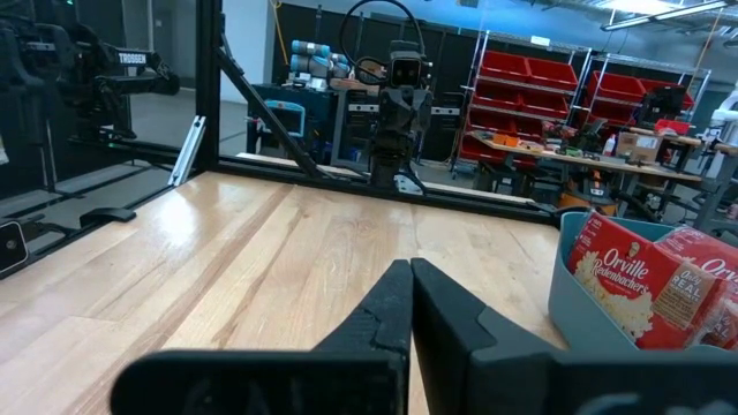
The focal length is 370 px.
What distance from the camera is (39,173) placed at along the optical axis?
239.1 cm

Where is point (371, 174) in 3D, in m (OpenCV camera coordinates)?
(0.002, -0.069, 0.742)

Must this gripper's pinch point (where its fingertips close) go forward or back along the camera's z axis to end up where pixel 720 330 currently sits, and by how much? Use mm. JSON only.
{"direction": "forward", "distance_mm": 146}

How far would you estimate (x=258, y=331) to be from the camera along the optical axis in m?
0.337

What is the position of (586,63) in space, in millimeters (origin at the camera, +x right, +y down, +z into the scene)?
(2058, -1392, 3531)

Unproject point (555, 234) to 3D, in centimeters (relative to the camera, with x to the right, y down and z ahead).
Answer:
(34.6, 4.7, 69.7)

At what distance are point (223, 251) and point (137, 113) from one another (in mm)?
3772

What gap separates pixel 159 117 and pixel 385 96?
3674 mm

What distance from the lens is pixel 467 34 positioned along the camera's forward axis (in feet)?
11.837

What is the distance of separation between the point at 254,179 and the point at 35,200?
2.483 metres

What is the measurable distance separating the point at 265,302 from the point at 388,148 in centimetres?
42.5

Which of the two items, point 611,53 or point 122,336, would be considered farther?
point 611,53

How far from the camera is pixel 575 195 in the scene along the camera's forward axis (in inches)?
111.52

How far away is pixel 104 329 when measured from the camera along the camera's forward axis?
1.015 feet

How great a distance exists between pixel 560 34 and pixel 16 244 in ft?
14.759

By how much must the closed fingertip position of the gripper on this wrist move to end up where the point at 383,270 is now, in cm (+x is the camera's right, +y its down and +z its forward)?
(0.5, 5.9, 36.8)

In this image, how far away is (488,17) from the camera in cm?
377.3

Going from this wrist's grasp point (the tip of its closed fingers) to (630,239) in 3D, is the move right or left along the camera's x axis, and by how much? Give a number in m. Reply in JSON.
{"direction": "right", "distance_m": 0.214}

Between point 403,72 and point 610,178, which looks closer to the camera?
point 403,72

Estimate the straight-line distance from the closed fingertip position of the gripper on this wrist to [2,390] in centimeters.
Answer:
30.8

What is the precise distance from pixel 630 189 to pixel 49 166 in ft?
14.068

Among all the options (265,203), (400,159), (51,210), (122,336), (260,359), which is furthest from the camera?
(51,210)

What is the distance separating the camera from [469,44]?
361.6cm

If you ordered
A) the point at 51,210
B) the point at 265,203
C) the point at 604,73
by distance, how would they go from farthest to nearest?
the point at 604,73
the point at 51,210
the point at 265,203

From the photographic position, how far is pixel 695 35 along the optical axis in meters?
3.667

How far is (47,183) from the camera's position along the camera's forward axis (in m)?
2.452

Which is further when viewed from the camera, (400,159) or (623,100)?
(623,100)
